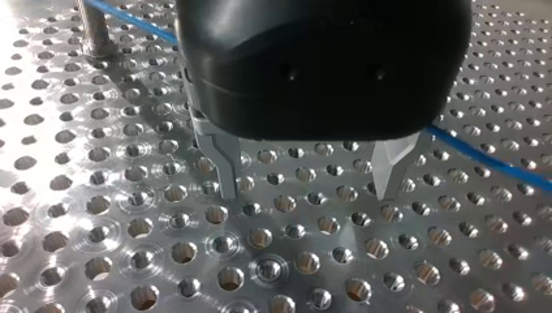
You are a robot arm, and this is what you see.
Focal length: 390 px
Q1. From the camera, how far is point (x=534, y=196)? [millimeters]
A1. 181 millimetres.

Q2. Give me the depth of point (x=296, y=176). [millimeters]
A2. 175 millimetres.

Q3. 70 millimetres: is point (x=296, y=239) farther than that from the camera? Return a boolean.
A3. True

Q4. Is the gap between the camera and point (x=77, y=148) smaller than 80 millimetres? Return a boolean.
A4. False

Q5. Point (x=56, y=202) closer than point (x=90, y=128)? Return a boolean.
A5. True

